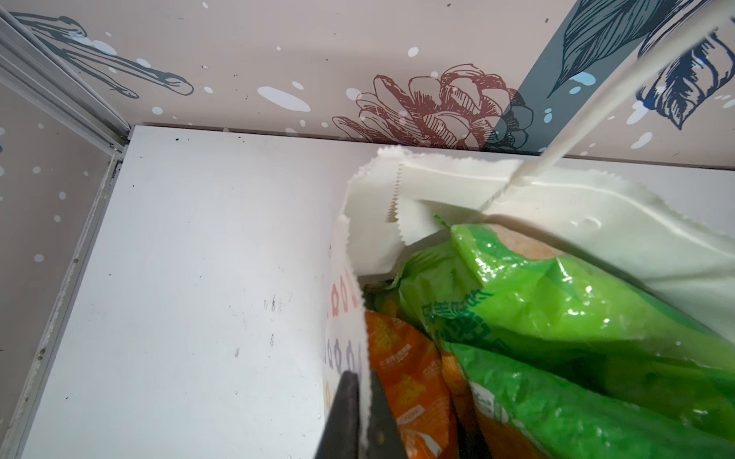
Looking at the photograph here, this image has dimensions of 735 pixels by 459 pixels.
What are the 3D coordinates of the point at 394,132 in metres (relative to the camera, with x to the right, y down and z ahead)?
(0.038, -0.130, 0.394)

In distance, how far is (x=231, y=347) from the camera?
12.23 inches

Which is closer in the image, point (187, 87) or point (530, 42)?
point (530, 42)

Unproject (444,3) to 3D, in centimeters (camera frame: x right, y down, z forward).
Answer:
(6.7, -18.6, 24.2)

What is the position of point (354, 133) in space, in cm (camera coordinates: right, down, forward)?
(-2.0, -13.1, 40.0)

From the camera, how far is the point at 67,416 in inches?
11.16

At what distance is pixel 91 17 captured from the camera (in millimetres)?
260

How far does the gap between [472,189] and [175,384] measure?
359mm

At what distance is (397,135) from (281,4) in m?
0.206

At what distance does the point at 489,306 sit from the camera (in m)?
0.126

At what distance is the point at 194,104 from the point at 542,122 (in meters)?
0.462

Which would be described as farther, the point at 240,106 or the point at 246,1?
the point at 240,106

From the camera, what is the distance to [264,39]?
0.278m

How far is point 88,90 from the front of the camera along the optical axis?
34.4 cm

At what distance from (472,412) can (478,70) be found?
0.302 meters

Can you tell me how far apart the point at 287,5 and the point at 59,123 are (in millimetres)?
347

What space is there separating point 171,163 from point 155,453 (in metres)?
0.318

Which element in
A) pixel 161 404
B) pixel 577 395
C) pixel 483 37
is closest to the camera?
pixel 577 395

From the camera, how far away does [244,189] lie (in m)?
0.364

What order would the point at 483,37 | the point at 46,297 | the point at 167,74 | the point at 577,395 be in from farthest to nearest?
1. the point at 46,297
2. the point at 167,74
3. the point at 483,37
4. the point at 577,395

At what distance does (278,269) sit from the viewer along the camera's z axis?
33.8 cm

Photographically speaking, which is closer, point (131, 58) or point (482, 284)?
point (482, 284)

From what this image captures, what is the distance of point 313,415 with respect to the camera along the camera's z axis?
29.7cm
